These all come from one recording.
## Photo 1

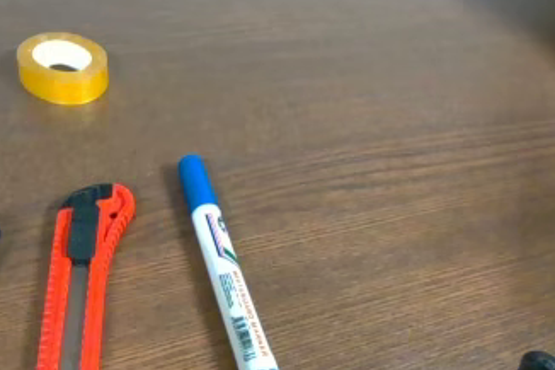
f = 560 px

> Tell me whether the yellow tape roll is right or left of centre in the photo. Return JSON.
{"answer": "left"}
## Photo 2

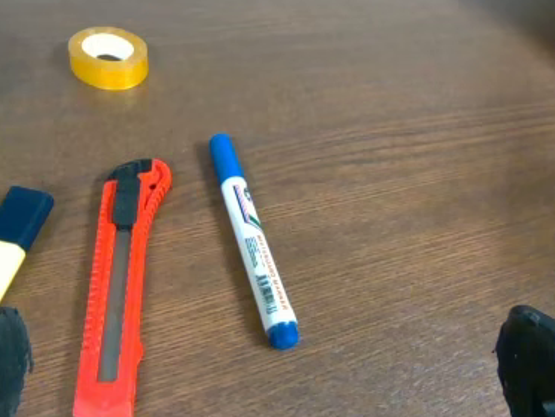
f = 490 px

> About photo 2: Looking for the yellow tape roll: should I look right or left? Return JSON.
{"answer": "left"}
